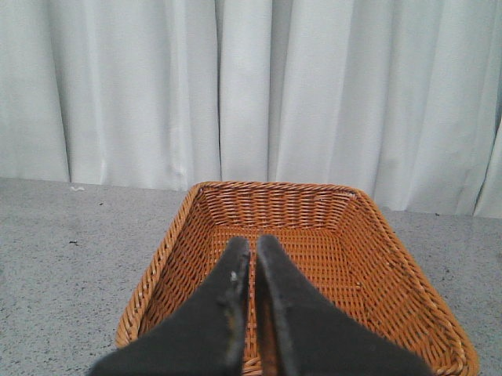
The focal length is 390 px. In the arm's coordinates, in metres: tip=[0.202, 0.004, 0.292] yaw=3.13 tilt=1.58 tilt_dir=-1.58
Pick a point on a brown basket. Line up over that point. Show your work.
Brown basket: at (330, 227)
Where the gripper would land: below the image
Error right in the image ≈ 0.132 m
Error up in the image ≈ 0.384 m
Image right, in the arm's axes = (cos(yaw), sin(yaw)) = (cos(3.13), sin(3.13)) = (-1.000, 0.012)
Image up, in the arm's axes = (-sin(yaw), cos(yaw)) = (-0.012, -1.000)
Move = error right · image right + error up · image up = 0.132 · (-1.000, 0.012) + 0.384 · (-0.012, -1.000) = (-0.137, -0.382) m
Goal = tip + move = (0.202, 0.004) + (-0.137, -0.382) = (0.065, -0.378) m
Distance to move = √((-0.137)² + (-0.382)²) = 0.406 m
Lined up to begin with (within 0.02 m)? 0.406 ≥ 0.02, so no
